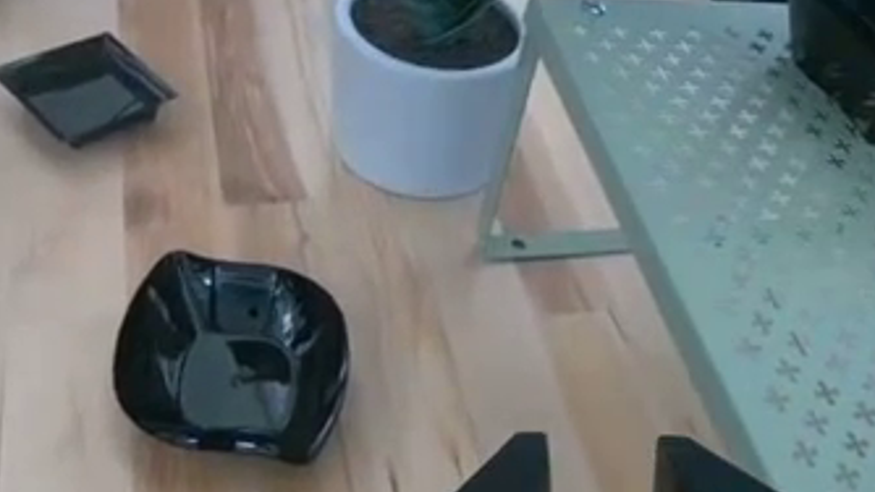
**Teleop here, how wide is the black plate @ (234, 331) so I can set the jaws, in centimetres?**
Roughly 8.7 centimetres

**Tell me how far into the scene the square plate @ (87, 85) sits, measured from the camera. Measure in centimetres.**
Roughly 42.1 centimetres

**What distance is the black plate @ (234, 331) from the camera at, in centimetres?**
Roughly 33.7 centimetres

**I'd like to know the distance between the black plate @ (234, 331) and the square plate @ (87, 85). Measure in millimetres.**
Roughly 180 millimetres

